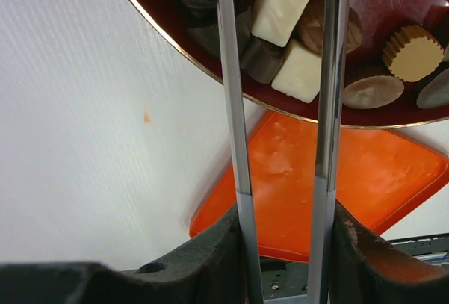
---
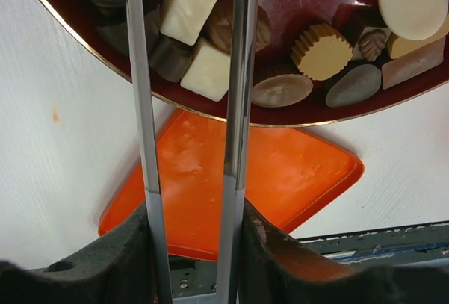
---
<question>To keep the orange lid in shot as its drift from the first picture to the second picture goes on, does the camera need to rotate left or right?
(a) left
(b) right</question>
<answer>(a) left</answer>
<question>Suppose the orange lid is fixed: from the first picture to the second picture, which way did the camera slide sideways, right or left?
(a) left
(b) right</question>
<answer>(b) right</answer>
